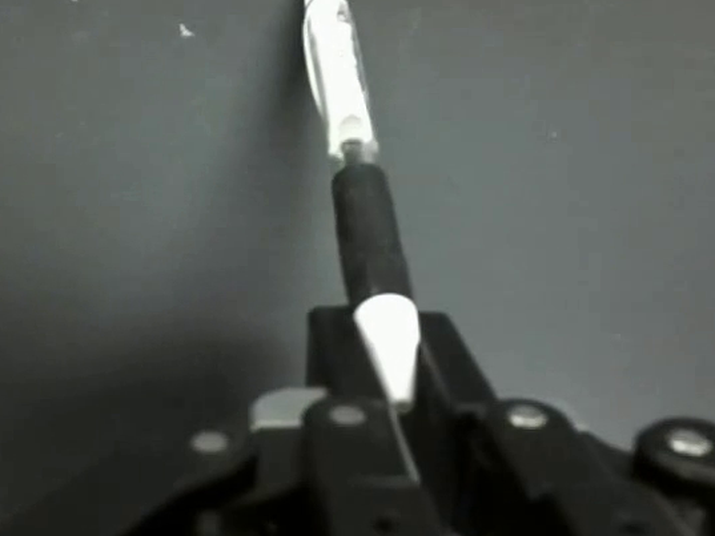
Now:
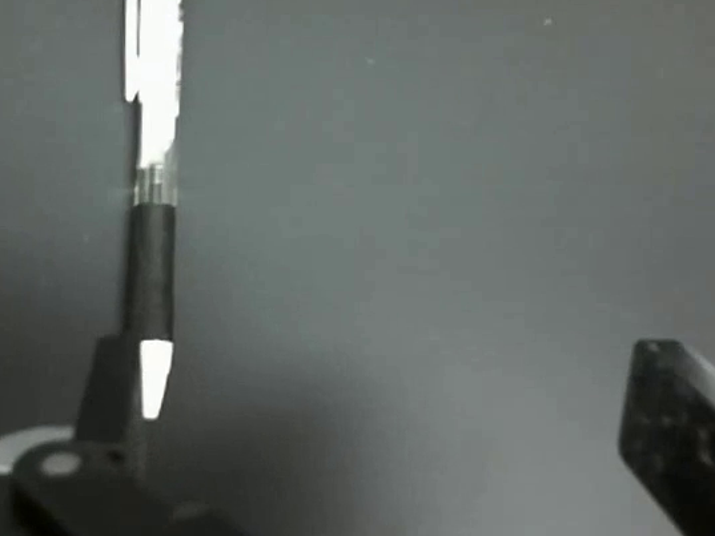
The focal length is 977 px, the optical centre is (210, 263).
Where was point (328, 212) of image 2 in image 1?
[504, 296]
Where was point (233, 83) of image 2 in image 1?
[404, 150]
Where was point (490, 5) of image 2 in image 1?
[681, 79]
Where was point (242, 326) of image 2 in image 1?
hidden
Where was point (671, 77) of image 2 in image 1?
out of view
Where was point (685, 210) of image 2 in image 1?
out of view
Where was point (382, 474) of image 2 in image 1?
out of view
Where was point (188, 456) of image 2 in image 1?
out of view
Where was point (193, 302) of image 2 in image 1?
hidden
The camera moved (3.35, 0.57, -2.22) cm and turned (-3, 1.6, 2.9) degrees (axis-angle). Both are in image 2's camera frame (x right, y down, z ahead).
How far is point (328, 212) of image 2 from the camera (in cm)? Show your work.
In image 1: (504, 296)
Lens distortion: small
With the camera's turn undone = (504, 296) rotated by (3, -1.6, -2.9) degrees = (474, 231)
Parallax in x = 474 - 328 = 146 px
Pixels from centre = 474 - 210 = 264 px
Depth = (focal length * move right - pixels from centre * move ahead) / parallax = (977 * 3.35 - 264 * (-2.22)) / 146 = (3272.95 - (-586.08)) / 146 = 3859.03 / 146 = 26.4 cm
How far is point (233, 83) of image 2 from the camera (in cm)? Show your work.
In image 1: (404, 150)
Lens distortion: small
With the camera's turn undone = (404, 150) rotated by (3, -1.6, -2.9) degrees = (370, 89)
Parallax in x = 370 - 233 = 137 px
Pixels from centre = 370 - 210 = 160 px
Depth = (focal length * move right - pixels from centre * move ahead) / parallax = (977 * 3.35 - 160 * (-2.22)) / 137 = (3272.95 - (-355.2)) / 137 = 3628.15 / 137 = 26.5 cm
